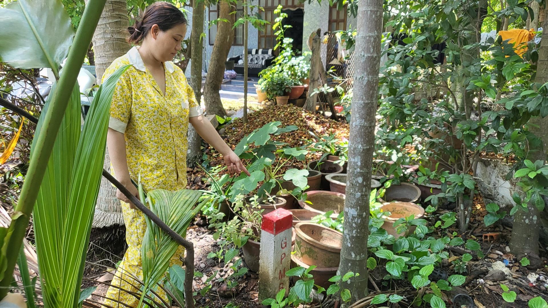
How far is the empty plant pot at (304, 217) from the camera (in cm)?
274.0
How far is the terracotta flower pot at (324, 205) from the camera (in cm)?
301.8
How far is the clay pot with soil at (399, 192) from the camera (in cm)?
341.4
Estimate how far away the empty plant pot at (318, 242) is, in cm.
216.6
